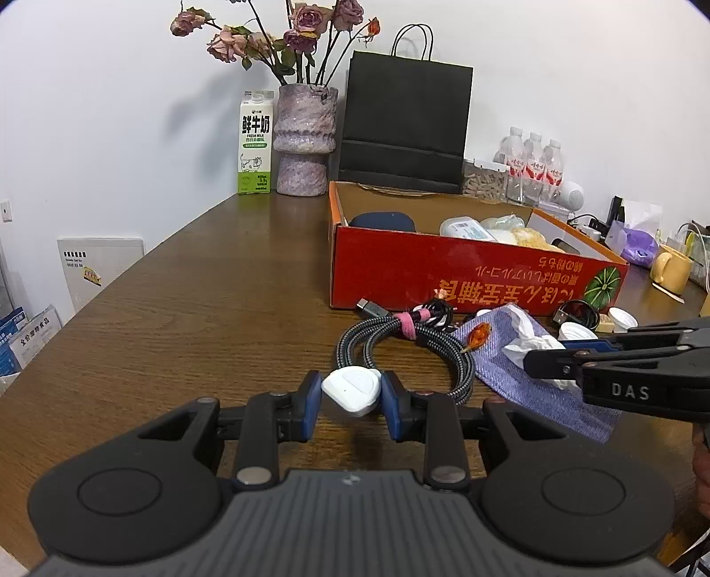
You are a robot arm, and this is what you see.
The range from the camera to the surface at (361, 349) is 23.2 cm.
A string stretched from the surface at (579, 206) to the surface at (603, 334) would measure 62.0 cm.
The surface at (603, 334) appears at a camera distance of 27.6 cm.
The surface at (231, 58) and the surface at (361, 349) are 55.9 cm apart.
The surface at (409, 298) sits 27.4 cm from the camera.
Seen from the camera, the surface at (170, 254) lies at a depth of 36.2 cm.
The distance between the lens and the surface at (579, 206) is 71.2 cm.
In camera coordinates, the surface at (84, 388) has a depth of 16.3 cm.
